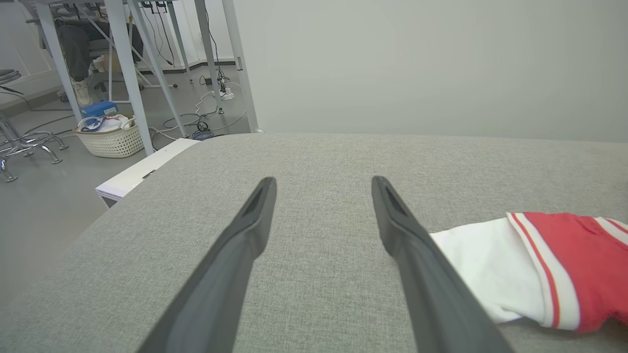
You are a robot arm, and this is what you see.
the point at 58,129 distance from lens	1604 mm
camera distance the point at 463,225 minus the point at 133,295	31 mm
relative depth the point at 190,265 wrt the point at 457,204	-35 mm
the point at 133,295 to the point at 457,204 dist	326 mm
